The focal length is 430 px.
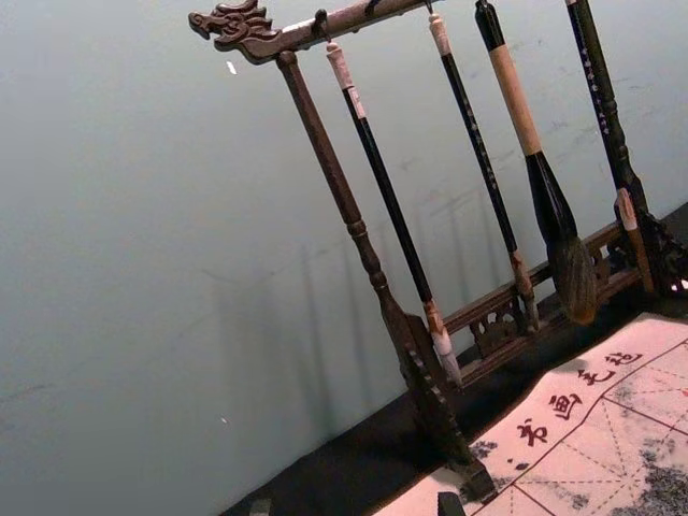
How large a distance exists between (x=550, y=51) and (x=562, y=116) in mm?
66

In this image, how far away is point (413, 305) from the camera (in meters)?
0.381

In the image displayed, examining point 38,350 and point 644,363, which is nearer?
point 644,363

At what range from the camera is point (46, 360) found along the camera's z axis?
0.292m

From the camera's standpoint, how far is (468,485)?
23.0cm

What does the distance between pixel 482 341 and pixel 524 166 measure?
22.3cm

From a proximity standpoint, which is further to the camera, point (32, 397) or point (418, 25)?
point (418, 25)

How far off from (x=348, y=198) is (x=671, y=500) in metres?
0.215

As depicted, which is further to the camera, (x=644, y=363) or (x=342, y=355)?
(x=342, y=355)

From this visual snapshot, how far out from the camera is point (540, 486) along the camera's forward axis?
22.8cm

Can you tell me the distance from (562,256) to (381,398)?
7.84 inches

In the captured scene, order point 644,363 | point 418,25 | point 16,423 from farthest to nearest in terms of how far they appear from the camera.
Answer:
point 418,25 → point 16,423 → point 644,363

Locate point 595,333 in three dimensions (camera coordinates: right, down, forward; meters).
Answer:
(0.174, 0.057, 0.293)

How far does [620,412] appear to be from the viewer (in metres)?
0.241

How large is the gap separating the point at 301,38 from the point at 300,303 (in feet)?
0.657

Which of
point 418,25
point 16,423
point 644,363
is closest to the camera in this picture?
point 644,363

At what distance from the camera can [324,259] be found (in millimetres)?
349

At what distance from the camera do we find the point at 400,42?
1.191 ft

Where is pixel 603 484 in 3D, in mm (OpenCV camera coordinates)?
(133, 120, 216)

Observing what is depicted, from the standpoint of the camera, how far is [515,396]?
10.76 inches

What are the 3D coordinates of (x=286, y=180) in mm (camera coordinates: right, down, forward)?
(-47, -57, 336)

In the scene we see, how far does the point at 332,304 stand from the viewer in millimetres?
354

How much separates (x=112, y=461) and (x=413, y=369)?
23.8 centimetres
